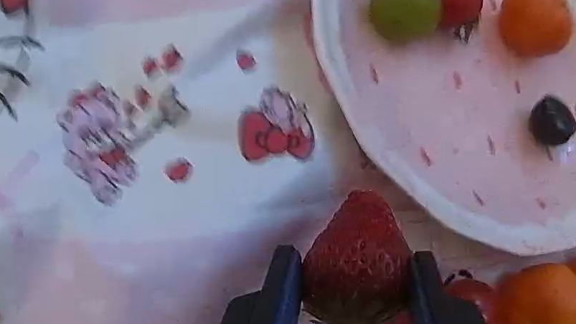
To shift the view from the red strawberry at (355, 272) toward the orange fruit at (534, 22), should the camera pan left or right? right
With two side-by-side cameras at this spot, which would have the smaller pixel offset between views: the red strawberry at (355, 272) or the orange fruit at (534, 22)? the orange fruit
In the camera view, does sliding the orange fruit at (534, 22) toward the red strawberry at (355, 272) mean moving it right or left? left
